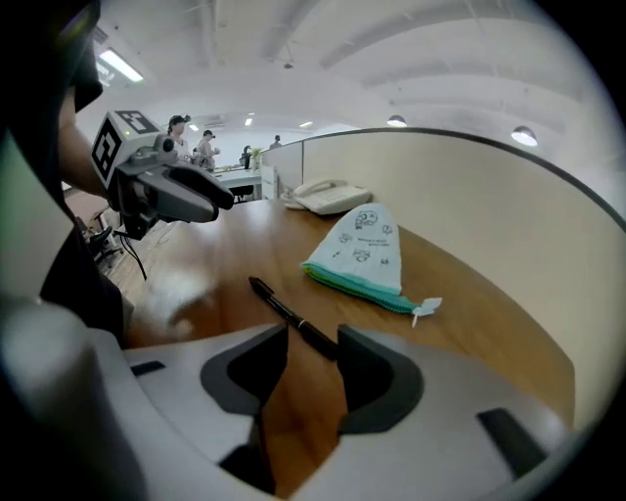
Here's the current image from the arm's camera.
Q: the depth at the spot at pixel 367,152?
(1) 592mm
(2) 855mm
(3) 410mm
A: 3
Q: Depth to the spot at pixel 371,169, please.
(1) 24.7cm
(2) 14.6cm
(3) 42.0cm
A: 3
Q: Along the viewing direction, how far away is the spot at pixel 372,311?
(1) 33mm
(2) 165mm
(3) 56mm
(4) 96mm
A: 2
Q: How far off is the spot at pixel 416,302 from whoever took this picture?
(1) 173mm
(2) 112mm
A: 1
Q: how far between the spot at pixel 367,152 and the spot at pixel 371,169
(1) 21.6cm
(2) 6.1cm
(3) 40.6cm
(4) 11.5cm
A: 2
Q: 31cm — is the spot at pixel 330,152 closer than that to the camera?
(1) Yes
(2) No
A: 2
